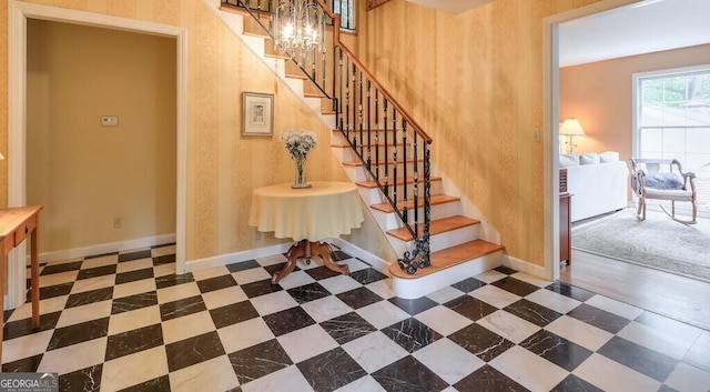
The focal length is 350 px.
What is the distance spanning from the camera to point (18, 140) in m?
2.53

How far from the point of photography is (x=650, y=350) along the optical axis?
1992 mm

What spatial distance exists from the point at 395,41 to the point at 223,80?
231 centimetres

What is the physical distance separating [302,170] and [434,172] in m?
1.69

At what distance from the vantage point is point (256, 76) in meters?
3.43

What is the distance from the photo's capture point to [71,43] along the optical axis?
3.45m

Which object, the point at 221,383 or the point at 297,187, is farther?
the point at 297,187

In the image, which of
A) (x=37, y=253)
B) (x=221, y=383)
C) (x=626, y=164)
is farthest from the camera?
(x=626, y=164)

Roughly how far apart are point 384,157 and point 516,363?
2.55 metres

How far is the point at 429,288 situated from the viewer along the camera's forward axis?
9.20 ft

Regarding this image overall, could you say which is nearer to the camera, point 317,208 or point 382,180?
point 317,208

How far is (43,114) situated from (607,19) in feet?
21.5

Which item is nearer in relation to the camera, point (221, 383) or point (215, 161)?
point (221, 383)

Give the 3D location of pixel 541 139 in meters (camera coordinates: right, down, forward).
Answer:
(1.59, -0.48, 2.94)

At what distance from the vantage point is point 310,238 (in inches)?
111

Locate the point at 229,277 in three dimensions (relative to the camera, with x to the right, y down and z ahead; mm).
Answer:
(-1144, 736, 3139)

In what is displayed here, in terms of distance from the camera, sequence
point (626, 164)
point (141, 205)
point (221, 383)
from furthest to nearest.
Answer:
point (626, 164) → point (141, 205) → point (221, 383)

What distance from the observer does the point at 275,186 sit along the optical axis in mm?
3396

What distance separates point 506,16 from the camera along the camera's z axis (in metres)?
3.16

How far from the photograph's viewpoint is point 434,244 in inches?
129

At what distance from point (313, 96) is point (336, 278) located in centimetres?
194

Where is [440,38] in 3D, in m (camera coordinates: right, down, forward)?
(0.95, -1.74, 3.80)

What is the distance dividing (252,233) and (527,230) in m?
2.69
